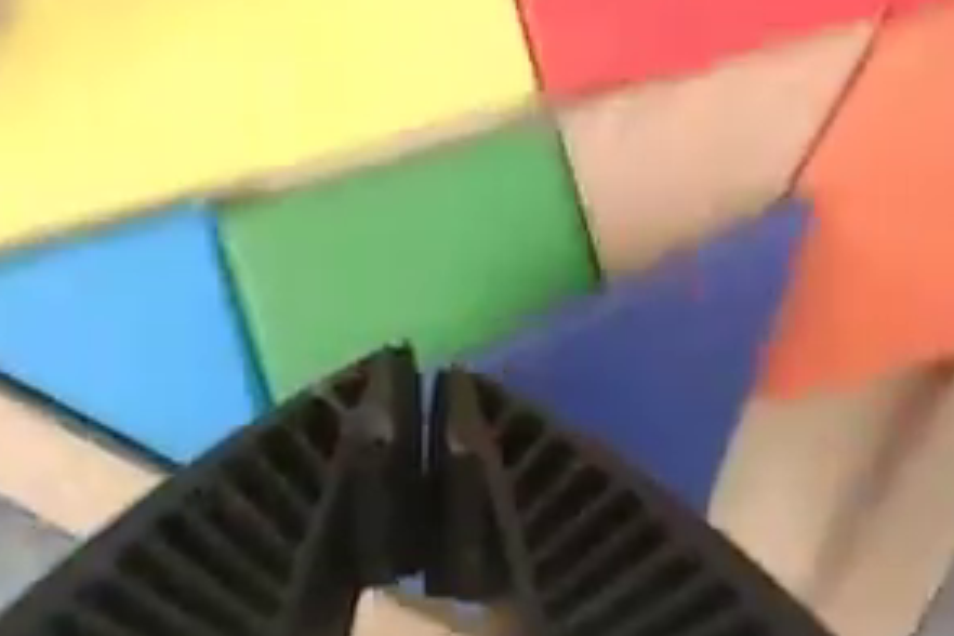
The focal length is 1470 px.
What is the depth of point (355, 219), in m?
0.15
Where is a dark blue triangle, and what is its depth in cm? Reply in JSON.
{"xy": [650, 361], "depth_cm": 13.2}
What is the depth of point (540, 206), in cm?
14.8
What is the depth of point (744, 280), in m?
0.14
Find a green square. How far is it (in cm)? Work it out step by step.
Position in the image: (433, 248)
Edges: (244, 309), (578, 216)
Size in pixels = √((578 - 244)² + (309 - 216)²) = 347 px
Physical size ≈ 3.5 cm
Depth = focal length · physical size / size in pixels = 1470 · 3.5 / 347 = 14.8 cm
